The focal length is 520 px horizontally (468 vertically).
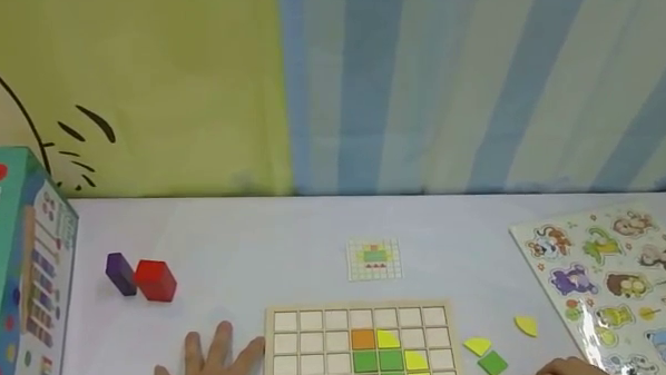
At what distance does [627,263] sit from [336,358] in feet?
1.37

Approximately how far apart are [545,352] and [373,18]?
1.454 feet

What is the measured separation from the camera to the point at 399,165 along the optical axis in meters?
0.70

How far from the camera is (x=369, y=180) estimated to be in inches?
28.42

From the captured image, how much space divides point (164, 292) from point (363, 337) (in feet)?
0.79

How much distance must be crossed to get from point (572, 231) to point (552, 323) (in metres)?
0.17

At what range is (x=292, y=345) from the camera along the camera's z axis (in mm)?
569

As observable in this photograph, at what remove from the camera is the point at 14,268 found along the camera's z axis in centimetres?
49.2

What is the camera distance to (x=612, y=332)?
58.9 cm

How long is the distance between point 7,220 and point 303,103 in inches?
12.66

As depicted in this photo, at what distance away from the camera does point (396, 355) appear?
0.56 meters

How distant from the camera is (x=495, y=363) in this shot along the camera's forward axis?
0.56 m

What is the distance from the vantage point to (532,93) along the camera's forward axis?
25.10 inches

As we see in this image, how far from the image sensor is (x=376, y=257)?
659 millimetres

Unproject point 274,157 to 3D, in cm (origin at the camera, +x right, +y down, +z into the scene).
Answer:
(-7.3, -4.0, 68.3)

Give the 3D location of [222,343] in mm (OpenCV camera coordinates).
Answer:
(-119, 188, 551)

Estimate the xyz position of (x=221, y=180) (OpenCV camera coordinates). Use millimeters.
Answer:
(-147, -8, 716)
